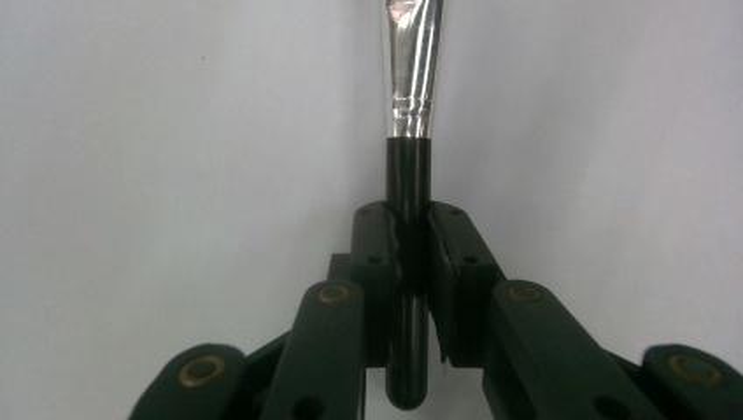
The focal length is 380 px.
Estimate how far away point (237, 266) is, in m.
0.11
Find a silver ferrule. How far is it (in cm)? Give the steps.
Location: (414, 49)
Edge pixels: (387, 67), (433, 70)
Apparent span = √((433 − 387)² + (70 − 67)²) = 46 px
Actual span ≈ 1.0 cm
Depth = focal length × actual span / apparent span = 380 × 1.0 / 46 = 8.3 cm
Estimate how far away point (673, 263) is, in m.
0.12
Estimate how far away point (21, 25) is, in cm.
10.4
